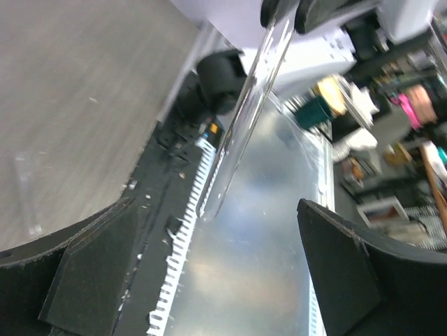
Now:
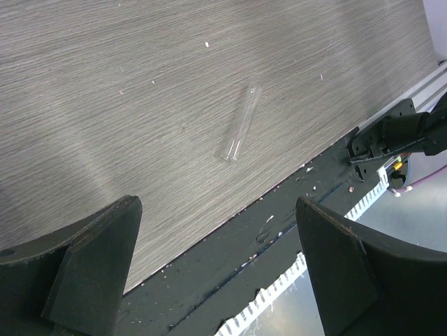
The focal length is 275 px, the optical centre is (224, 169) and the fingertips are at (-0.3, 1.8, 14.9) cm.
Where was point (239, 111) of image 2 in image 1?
[20, 185]
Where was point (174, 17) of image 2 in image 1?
out of view
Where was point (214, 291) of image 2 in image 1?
out of view
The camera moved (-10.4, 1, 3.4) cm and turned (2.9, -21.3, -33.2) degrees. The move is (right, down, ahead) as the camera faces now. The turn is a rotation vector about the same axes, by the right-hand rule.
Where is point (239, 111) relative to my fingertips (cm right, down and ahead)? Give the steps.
In image 1: (20, 185)
Lens distortion: small
With the camera's turn undone = (20, 185) rotated by (-2.9, 21.3, 33.2) degrees = (161, 125)
Parallax in x = 161 - 239 = -78 px
Pixels from centre = 161 - 224 = -63 px
Depth = (focal length × move right - pixels from centre × move ahead) / parallax = (275 × (-10.4) - (-63) × 3.4) / (-78) = (-2860 - (-214.2)) / (-78) = -2645.8 / (-78) = 33.9 cm
Right of the camera = (x - centre x) × depth / focal length = (239 - 224) × 33.9 / 275 = 1.8 cm
Down from the camera = (y - centre y) × depth / focal length = (111 - 169) × 33.9 / 275 = -7.1 cm
From the fingertips = (right, down, depth) - fingertips = (1.8, -7.1, 33.9) - (-0.3, 1.8, 14.9) = (2.1, -8.9, 19.0) cm
Between the fingers? no
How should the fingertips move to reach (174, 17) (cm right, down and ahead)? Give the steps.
In image 1: out of view, so can't triangulate
Depth ≈ 29.1 cm
Right of the camera = (x - centre x) × depth / focal length = (174 - 224) × 29.1 / 275 = -5.3 cm
Down from the camera = (y - centre y) × depth / focal length = (17 - 169) × 29.1 / 275 = -16.1 cm
From the fingertips = (right, down, depth) - fingertips = (-5.3, -16.1, 29.1) - (-0.3, 1.8, 14.9) = (-5.0, -17.9, 14.2) cm
Between the fingers? no
